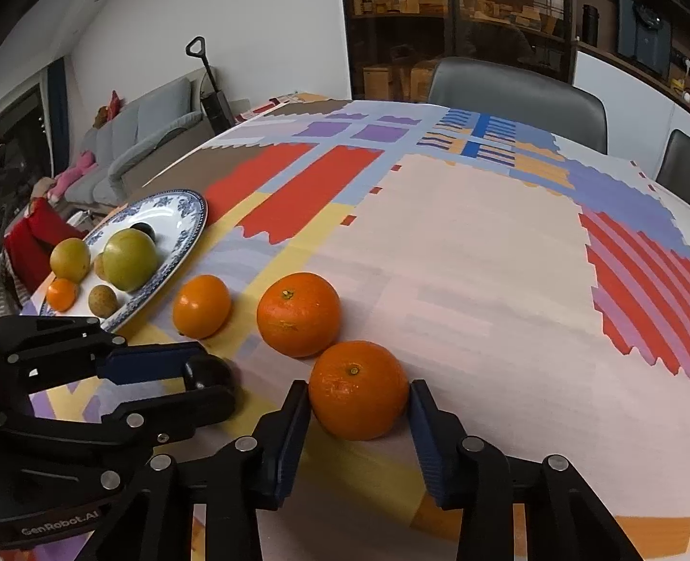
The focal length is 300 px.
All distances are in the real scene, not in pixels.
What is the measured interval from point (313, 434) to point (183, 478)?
2.60 inches

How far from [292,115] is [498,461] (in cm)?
56.3

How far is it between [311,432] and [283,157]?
304 mm

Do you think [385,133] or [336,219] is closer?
[336,219]

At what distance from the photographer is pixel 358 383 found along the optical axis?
0.10 metres

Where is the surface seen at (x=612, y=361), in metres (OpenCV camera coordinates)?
(0.155, 0.042, 0.115)

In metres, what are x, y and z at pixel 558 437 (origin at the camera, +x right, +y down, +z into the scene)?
(0.099, 0.070, 0.097)

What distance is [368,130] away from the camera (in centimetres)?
36.8

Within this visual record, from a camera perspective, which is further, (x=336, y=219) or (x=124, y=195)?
(x=124, y=195)

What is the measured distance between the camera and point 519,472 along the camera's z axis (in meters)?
0.06

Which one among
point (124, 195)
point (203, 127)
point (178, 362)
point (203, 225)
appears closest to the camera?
point (178, 362)

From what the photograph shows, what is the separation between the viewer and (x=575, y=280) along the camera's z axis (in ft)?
0.52

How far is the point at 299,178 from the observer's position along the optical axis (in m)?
0.28

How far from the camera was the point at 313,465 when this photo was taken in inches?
4.20

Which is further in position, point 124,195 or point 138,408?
point 124,195

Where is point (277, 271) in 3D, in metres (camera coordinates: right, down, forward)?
(-0.043, -0.006, 0.190)

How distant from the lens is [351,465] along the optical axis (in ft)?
0.35

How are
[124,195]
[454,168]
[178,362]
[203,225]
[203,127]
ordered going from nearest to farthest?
[178,362]
[203,225]
[454,168]
[124,195]
[203,127]

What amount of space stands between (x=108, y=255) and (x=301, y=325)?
0.565 feet

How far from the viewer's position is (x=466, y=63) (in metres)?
0.43

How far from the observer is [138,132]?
187.1 centimetres

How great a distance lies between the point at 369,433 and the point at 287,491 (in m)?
0.04

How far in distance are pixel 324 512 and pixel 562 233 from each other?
0.25m
